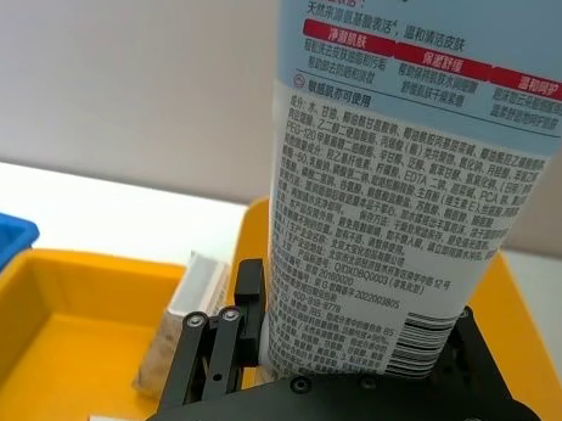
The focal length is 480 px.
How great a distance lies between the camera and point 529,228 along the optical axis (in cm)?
46.6

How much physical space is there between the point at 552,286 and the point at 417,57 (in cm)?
46.0

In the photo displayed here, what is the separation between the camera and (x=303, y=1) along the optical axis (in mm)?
81

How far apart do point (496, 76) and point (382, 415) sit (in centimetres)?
7.8

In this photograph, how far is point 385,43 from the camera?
0.08 meters

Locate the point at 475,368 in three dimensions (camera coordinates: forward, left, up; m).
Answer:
(0.133, -0.056, -0.045)

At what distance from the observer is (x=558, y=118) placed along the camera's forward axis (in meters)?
0.08

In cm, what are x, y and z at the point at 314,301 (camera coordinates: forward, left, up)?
(11.3, -0.8, -2.2)

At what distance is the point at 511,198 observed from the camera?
0.290 feet

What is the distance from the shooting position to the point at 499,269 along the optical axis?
1.044 feet

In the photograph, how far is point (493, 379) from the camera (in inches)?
5.06

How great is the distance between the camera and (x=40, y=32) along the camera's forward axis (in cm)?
47.0

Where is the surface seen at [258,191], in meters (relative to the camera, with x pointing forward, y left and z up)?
(0.523, 0.024, 0.020)

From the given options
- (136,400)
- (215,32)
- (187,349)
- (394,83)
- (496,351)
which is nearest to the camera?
(394,83)

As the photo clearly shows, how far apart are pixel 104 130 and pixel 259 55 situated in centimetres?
20.3

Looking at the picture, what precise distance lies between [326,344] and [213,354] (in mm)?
38

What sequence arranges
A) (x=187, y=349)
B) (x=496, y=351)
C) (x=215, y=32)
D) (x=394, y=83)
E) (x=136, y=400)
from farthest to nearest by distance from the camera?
(x=215, y=32) > (x=136, y=400) > (x=496, y=351) > (x=187, y=349) > (x=394, y=83)

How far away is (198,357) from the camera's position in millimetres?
142

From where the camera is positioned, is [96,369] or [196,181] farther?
[196,181]

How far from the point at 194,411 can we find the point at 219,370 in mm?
19

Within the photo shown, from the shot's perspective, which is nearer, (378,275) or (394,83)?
(394,83)

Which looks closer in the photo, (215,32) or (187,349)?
(187,349)

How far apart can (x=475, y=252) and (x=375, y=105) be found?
0.122 ft
